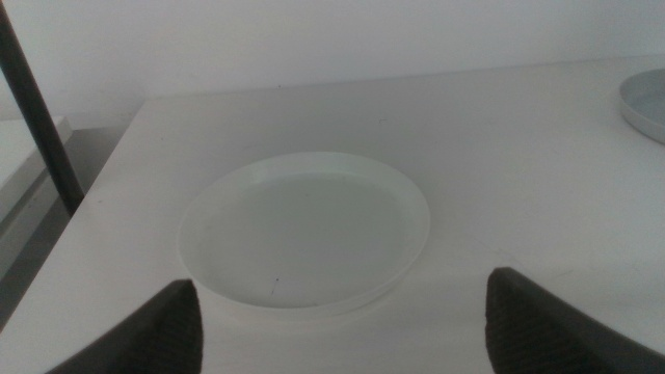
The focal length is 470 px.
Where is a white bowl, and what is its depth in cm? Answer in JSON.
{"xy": [303, 229], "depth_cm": 36.8}
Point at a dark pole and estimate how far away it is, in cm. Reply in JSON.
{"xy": [41, 108], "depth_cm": 38.6}
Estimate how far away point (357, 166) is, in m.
0.417
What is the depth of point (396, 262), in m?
0.328
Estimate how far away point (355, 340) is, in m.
0.279
